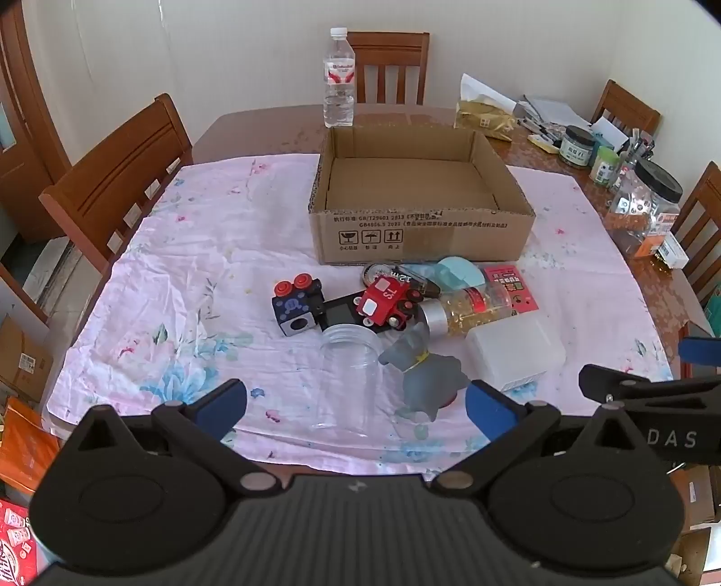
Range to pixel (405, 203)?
About 43.6 centimeters

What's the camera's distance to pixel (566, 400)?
About 27.8 centimeters

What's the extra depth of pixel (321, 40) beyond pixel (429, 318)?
About 76.3 centimeters

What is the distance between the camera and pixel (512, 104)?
About 53.3 centimeters

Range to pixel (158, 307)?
About 35.0 centimeters

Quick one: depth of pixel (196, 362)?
About 30.8 centimeters

